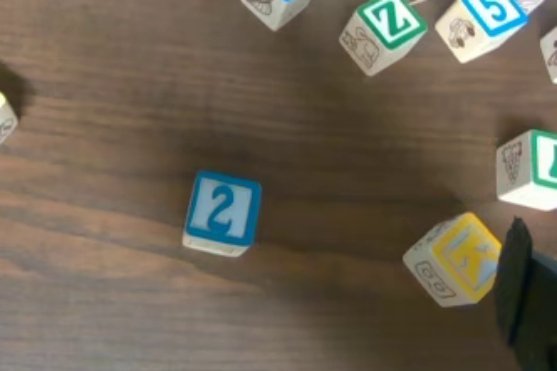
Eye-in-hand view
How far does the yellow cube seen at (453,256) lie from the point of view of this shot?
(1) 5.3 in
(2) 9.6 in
2
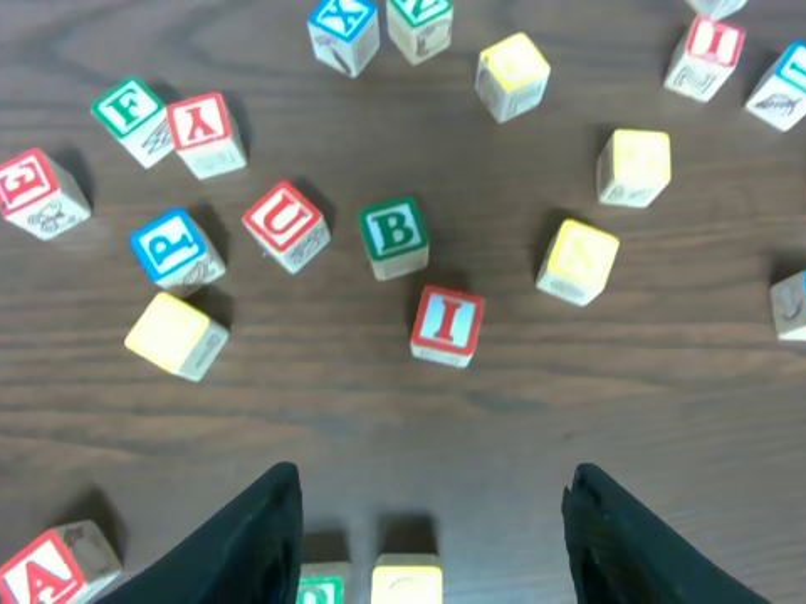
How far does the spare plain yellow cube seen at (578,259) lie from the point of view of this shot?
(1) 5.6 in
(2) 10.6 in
2
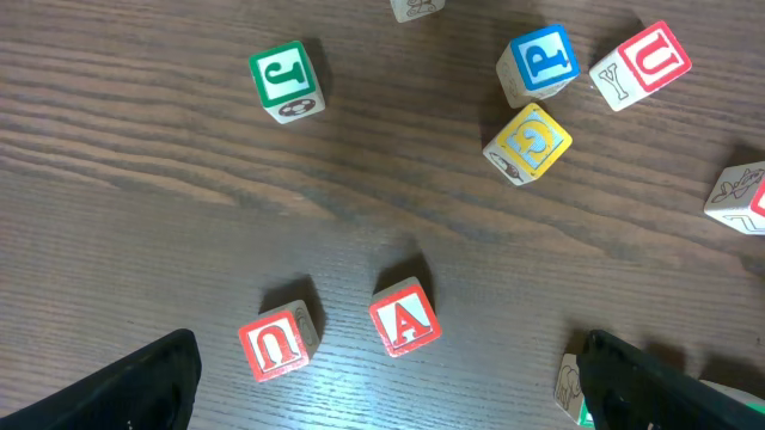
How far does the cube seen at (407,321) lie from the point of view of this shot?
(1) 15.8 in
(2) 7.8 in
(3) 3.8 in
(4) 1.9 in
2
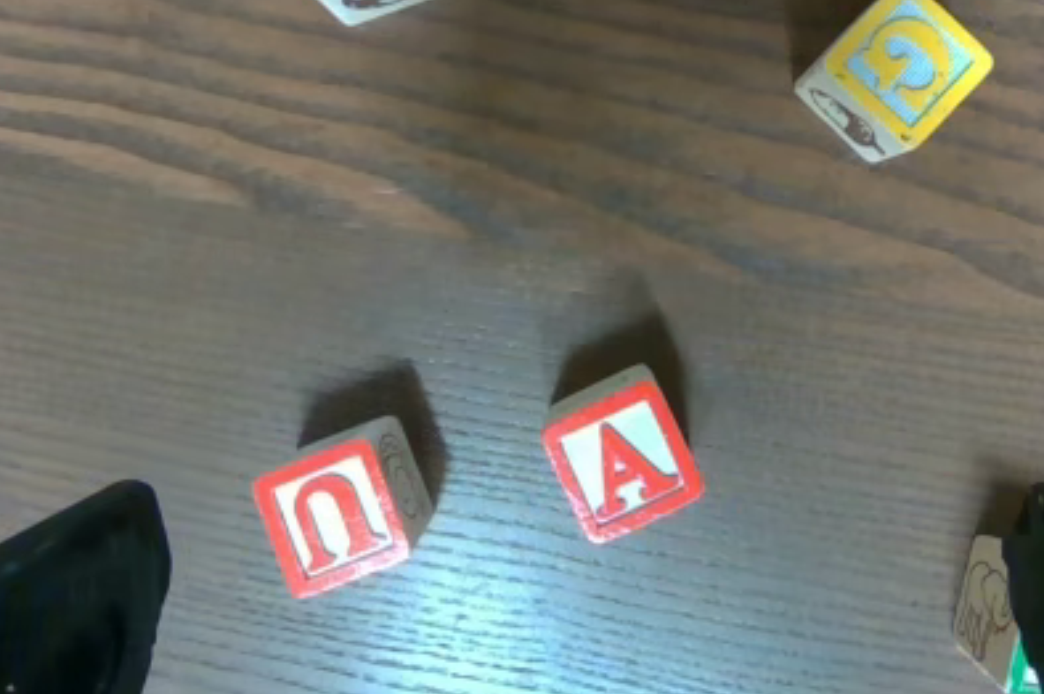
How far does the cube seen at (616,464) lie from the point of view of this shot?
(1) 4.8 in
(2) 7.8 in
2
